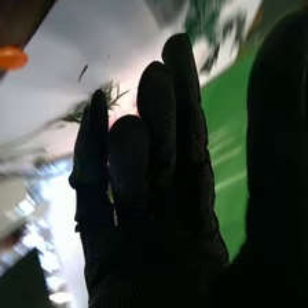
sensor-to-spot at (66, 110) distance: 15cm.
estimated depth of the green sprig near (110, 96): 18cm.
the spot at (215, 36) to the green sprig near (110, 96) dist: 13cm.
